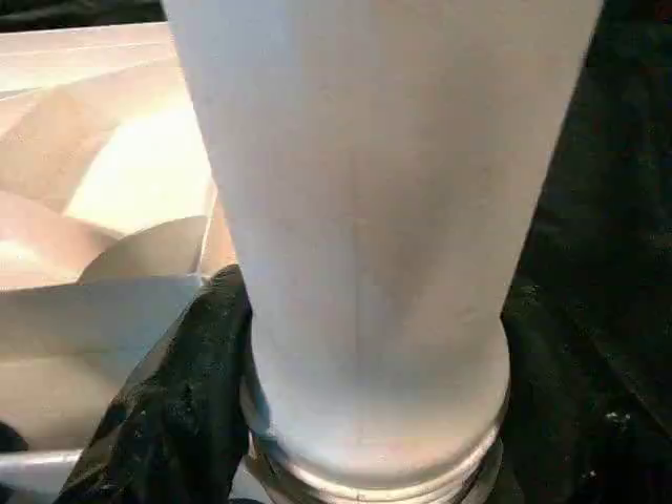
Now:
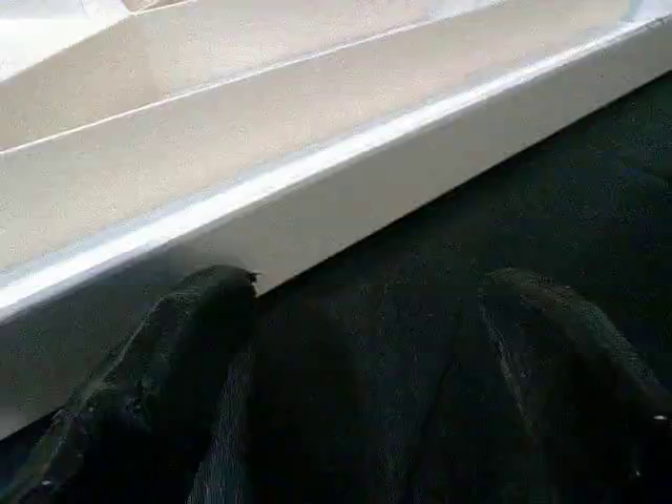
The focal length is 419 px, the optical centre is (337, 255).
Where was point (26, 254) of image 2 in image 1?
out of view
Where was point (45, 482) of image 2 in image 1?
on the gripper
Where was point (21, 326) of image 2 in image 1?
out of view
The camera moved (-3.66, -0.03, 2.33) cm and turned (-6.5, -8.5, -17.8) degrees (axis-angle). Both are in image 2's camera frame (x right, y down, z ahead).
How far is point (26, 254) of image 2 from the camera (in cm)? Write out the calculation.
In image 1: out of view, so can't triangulate
Estimated depth ≈ 9.9 cm
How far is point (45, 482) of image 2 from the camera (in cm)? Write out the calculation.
In image 1: it moves with the camera, so can't triangulate
Estimated depth ≈ 5.0 cm
